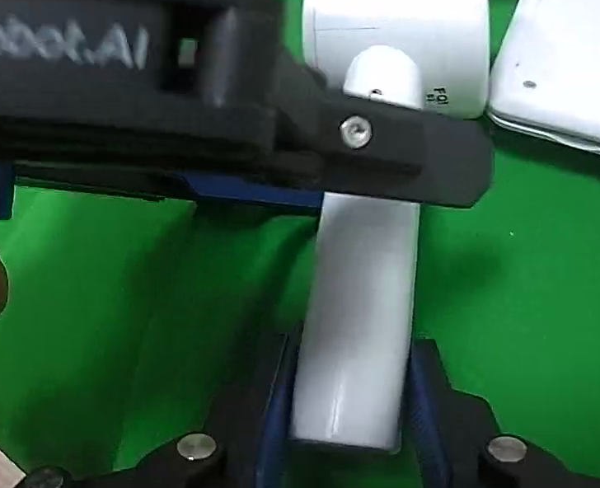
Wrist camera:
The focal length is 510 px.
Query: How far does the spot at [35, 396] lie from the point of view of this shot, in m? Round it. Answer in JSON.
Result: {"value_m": 0.17}
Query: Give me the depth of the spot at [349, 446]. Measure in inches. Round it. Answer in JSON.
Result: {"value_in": 4}
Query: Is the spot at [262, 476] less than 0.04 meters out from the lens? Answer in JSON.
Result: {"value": false}
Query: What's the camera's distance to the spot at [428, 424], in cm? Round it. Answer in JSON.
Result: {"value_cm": 9}
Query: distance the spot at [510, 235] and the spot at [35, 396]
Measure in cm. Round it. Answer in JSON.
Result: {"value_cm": 18}
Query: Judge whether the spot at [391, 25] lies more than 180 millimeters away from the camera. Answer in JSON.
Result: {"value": false}
